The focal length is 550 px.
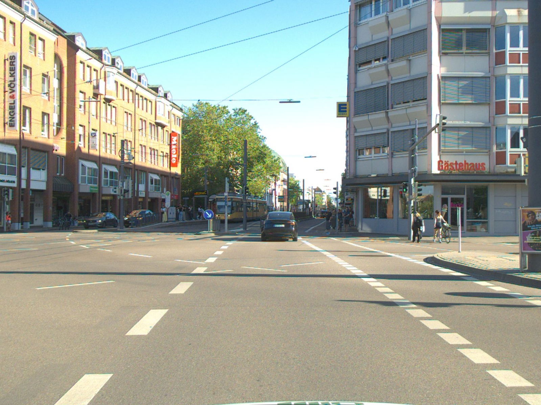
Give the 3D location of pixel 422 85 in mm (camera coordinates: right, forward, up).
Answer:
(9678, 34310, 7118)

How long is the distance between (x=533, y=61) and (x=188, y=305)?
8.23 m

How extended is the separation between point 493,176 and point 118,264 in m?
25.4

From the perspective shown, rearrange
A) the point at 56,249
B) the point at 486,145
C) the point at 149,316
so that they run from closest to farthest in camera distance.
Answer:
the point at 149,316, the point at 56,249, the point at 486,145

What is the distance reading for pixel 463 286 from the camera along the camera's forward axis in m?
10.1

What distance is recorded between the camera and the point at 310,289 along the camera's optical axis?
10.0 meters

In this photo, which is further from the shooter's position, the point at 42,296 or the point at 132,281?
the point at 132,281

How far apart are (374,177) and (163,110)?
49.0m

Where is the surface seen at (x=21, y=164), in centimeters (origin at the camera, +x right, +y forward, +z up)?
(-2051, 4579, 298)

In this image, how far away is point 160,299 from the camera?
8.99m

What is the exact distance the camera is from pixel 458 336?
623 cm

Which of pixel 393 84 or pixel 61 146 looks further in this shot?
pixel 61 146

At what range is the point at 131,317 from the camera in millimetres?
7498

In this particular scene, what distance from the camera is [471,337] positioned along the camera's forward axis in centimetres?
622

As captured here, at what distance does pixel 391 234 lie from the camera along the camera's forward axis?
37.0 meters

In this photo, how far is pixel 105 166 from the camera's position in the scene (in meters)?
61.6

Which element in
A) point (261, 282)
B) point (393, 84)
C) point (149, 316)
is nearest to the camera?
point (149, 316)

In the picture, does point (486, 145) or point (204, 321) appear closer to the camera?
point (204, 321)

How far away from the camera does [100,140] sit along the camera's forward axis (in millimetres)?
60251

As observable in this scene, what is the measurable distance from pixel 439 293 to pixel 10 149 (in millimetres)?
42997

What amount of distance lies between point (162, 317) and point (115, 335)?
0.99 meters

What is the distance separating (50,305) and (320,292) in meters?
4.41

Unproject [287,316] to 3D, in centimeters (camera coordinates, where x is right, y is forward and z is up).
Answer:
(23, 747, -149)
